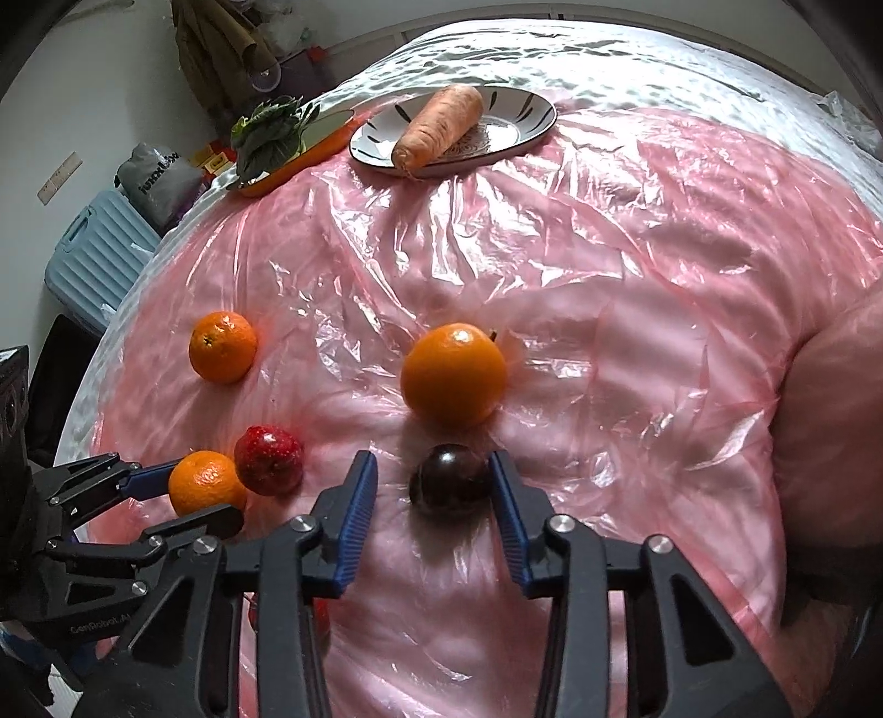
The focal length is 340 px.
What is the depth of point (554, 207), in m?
0.162
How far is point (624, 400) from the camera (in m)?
0.114
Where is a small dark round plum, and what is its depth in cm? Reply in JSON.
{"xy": [451, 479], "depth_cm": 10.5}
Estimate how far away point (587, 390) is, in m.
0.121
